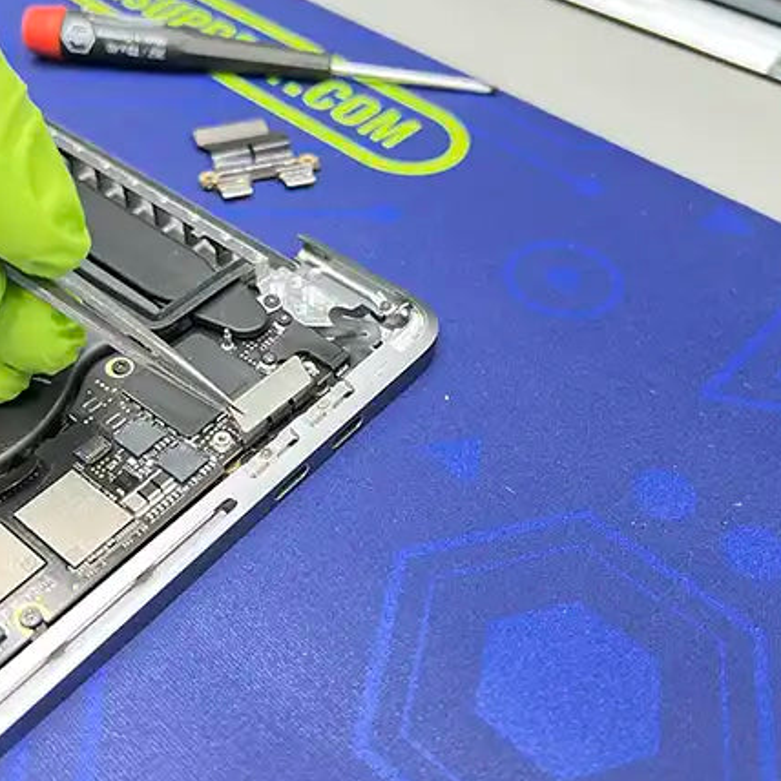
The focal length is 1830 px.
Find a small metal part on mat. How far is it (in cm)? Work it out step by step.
Location: (250, 157)
Opposite edges: (194, 143), (318, 166)
Size in the image = sqrt((318 - 194)^2 + (166 - 143)^2) = 126 px
Real size: about 3.1 cm
Distance = focal length * real size / size in the image = 1830 * 3.1 / 126 = 45.0 cm
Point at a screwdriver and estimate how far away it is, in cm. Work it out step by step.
Location: (199, 50)
Opposite edges: (20, 28), (491, 90)
Size in the image = sqrt((491 - 20)^2 + (90 - 28)^2) = 475 px
Real size: about 12.4 cm
Distance = focal length * real size / size in the image = 1830 * 12.4 / 475 = 47.8 cm
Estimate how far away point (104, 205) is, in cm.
42.0
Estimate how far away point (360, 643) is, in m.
0.36
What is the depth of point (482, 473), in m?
0.39
